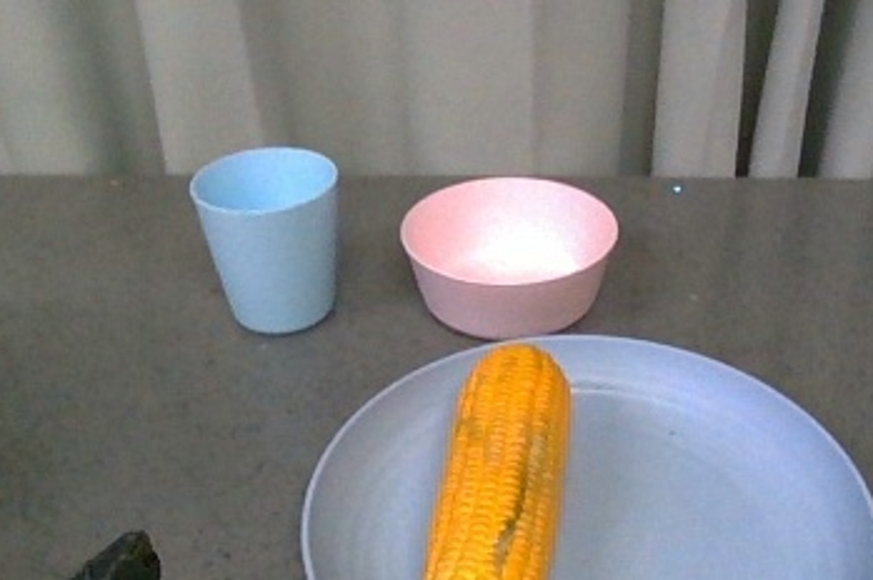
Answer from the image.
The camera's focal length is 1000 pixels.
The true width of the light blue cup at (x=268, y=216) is 0.066 meters.
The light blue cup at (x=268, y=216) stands 0.082 meters high.
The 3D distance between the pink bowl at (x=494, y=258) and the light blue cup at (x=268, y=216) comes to 0.157 meters.
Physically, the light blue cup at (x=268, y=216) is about 0.105 meters in length.
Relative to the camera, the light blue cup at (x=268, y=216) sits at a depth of 0.502 meters.
